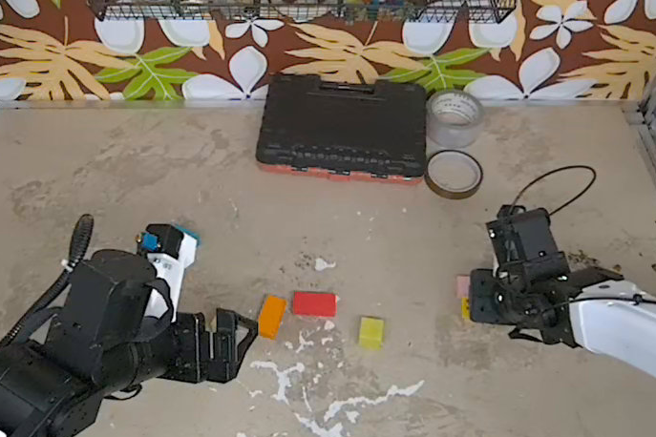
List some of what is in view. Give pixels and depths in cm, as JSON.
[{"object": "brown tape roll", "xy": [450, 174], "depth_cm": 112.0}, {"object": "black tool case", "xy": [310, 125], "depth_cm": 114.9}, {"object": "clear glass jar", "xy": [452, 117], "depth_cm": 120.2}]
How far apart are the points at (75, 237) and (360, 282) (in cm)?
51.3
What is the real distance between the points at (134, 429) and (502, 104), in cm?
81.7
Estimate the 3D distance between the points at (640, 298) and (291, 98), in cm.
68.5
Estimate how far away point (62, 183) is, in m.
1.127
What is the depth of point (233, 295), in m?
0.992
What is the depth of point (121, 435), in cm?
88.3
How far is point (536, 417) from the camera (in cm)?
89.3
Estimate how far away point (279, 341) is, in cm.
94.7
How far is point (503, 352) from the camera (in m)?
0.944
